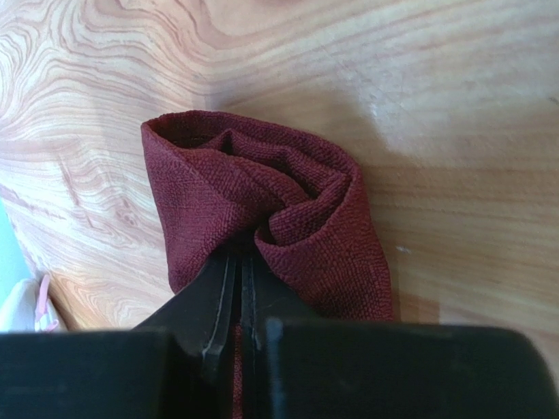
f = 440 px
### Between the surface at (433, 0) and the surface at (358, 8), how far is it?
around 17 mm

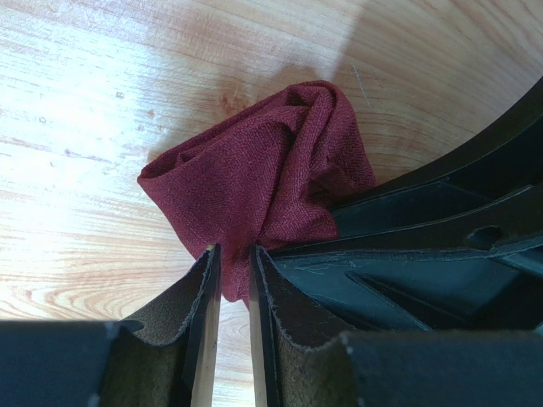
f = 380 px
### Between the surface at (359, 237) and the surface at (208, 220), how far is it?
around 57 mm

